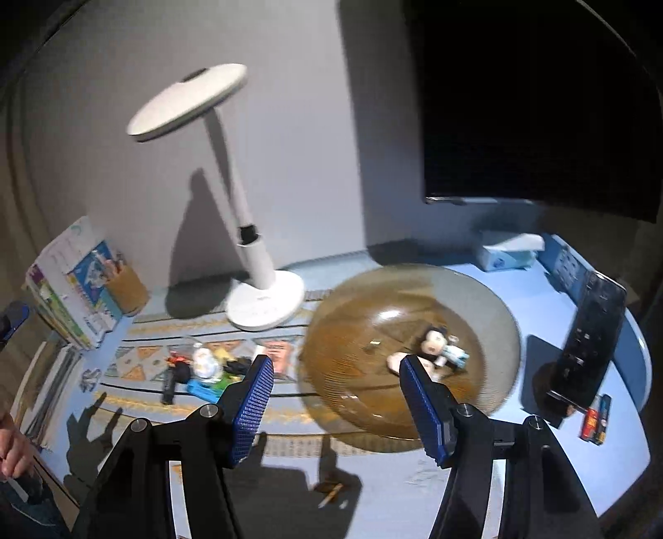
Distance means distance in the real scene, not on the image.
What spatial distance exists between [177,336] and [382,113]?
0.570m

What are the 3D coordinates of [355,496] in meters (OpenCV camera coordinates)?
(0.022, 0.216, 0.208)

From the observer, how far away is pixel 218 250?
1.710 ft

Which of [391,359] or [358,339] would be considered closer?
[391,359]

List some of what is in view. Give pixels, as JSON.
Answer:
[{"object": "amber glass bowl", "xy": [414, 315]}]

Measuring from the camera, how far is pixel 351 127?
0.369 metres

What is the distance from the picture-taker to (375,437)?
0.856 feet

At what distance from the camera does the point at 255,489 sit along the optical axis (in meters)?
0.223

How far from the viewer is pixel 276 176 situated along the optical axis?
0.424 metres

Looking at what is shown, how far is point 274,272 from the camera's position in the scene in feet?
1.607

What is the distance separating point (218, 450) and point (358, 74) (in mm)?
481

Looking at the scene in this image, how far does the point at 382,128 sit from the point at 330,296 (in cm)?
30.2

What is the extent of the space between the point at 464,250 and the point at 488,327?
0.261 m

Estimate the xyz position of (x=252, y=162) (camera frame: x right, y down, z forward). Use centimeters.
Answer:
(-15.0, -23.8, 40.4)

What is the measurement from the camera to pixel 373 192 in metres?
0.447

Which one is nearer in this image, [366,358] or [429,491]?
[429,491]

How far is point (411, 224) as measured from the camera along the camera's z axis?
0.487m
